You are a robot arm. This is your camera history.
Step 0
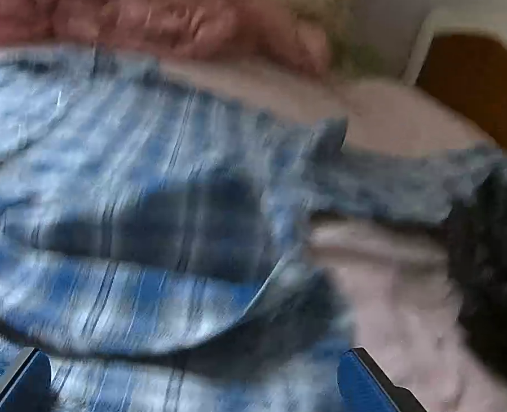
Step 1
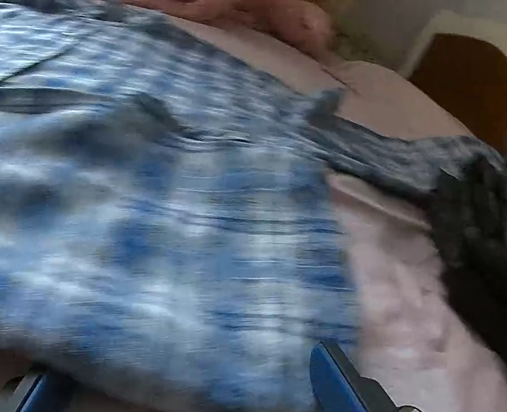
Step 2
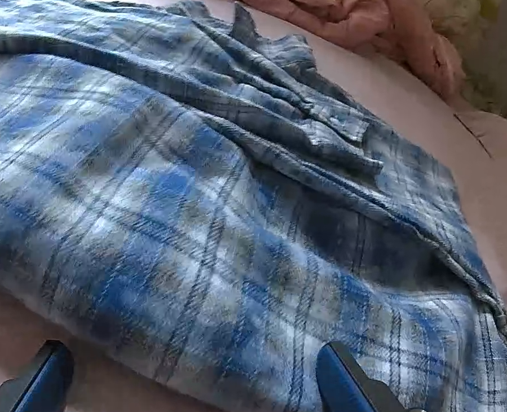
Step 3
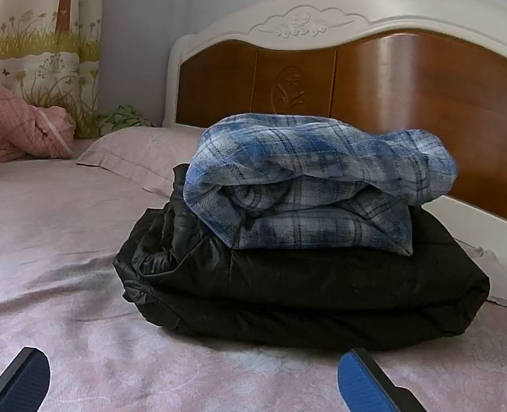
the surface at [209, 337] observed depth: 22 centimeters
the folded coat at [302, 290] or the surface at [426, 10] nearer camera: the folded coat at [302, 290]
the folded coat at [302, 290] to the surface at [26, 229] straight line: 37 centimeters
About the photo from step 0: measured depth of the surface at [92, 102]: 40 centimeters
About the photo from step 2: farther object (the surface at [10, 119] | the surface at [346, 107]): the surface at [346, 107]
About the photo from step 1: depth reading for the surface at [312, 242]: 16 centimeters
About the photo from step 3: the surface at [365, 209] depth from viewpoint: 23 centimeters
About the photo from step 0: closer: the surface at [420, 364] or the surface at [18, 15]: the surface at [420, 364]
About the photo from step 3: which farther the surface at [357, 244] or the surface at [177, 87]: the surface at [177, 87]
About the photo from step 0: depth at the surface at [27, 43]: 59 centimeters
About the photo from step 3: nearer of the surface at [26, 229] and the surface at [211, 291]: the surface at [211, 291]
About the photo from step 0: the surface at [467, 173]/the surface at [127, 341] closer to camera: the surface at [127, 341]
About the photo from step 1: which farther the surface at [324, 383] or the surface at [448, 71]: the surface at [448, 71]
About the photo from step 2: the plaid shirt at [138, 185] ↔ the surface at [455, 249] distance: 18 centimeters
